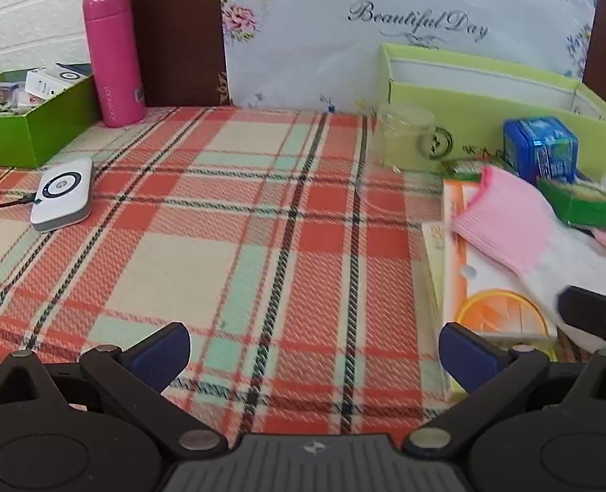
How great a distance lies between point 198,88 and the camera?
1.607 ft

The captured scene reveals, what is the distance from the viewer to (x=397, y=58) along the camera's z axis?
1.397 ft

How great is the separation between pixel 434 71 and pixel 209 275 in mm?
365

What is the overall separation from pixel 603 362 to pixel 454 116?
288 millimetres

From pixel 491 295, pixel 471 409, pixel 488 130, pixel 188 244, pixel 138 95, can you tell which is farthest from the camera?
pixel 138 95

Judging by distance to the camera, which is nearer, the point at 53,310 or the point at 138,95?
the point at 53,310

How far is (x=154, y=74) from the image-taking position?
482 mm

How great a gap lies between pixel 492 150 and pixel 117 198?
35.1 cm

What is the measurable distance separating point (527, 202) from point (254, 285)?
187mm

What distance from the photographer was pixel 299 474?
2.03 inches

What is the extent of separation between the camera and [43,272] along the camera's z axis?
25.5 cm

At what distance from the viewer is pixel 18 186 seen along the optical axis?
34.3 centimetres

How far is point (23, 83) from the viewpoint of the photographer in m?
0.441

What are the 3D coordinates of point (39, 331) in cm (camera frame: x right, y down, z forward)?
(-17.7, 5.9, 21.5)

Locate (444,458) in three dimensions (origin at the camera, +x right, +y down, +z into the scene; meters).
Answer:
(0.024, 0.036, 0.056)

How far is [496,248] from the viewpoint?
0.199m

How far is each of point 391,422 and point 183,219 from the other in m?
0.218

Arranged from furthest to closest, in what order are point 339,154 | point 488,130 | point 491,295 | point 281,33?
1. point 281,33
2. point 339,154
3. point 488,130
4. point 491,295

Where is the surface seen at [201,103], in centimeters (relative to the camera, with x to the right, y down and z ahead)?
(-14.2, -19.6, 50.4)

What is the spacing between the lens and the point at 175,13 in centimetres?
42.1

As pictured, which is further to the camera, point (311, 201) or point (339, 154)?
point (339, 154)

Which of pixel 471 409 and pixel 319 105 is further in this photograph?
pixel 319 105

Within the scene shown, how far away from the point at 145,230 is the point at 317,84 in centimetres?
29.7
